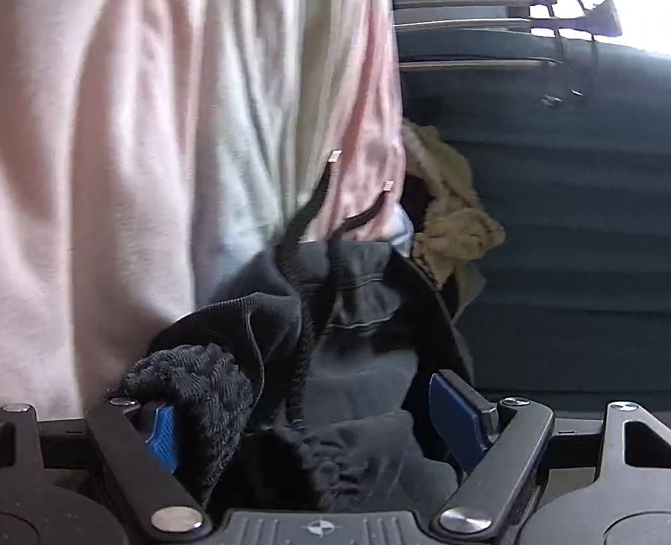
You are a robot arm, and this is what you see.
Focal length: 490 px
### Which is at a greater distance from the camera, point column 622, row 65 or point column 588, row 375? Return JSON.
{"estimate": "point column 588, row 375"}

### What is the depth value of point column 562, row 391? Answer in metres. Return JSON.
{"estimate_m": 2.09}

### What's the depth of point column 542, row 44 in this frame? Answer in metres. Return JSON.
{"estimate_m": 1.15}

